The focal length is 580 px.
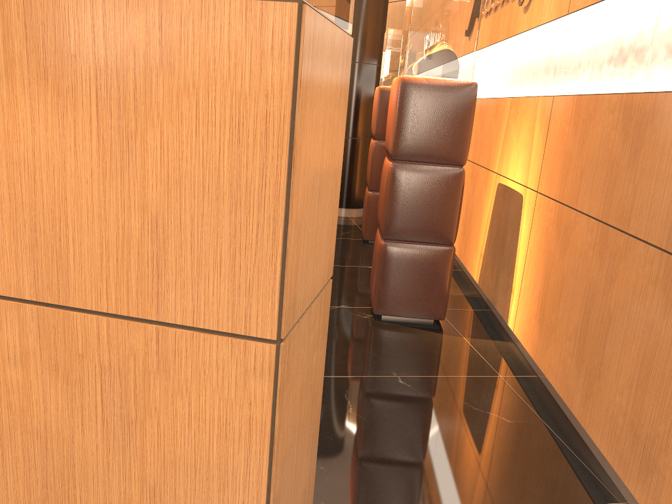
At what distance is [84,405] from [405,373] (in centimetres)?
215

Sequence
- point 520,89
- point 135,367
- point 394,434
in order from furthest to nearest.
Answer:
point 520,89, point 394,434, point 135,367

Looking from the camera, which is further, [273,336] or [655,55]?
[655,55]

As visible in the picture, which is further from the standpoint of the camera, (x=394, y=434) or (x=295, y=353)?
(x=394, y=434)

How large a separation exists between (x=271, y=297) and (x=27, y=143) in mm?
470

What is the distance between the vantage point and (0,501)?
114 cm

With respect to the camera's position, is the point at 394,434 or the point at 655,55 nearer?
the point at 655,55

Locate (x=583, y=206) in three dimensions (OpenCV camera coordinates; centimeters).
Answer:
(110, -20, 259)

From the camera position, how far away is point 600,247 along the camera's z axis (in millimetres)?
2389

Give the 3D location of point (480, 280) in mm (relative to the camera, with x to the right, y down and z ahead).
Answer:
(1055, 209, 4261)

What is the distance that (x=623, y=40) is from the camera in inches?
93.0

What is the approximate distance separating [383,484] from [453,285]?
8.79ft

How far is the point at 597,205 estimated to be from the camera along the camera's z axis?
2452 mm

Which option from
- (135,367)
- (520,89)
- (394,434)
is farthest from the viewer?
(520,89)

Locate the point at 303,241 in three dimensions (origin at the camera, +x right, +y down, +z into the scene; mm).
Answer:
(-55, -18, 991)

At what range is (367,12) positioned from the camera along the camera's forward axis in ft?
21.1

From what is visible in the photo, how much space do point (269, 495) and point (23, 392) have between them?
0.49 m

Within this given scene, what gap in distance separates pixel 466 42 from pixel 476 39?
0.06 m

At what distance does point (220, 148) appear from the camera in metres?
0.88

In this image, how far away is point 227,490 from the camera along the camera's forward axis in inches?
40.2

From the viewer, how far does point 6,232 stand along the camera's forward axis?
0.99 meters

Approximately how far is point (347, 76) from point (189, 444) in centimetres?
76

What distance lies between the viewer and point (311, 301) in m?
1.12
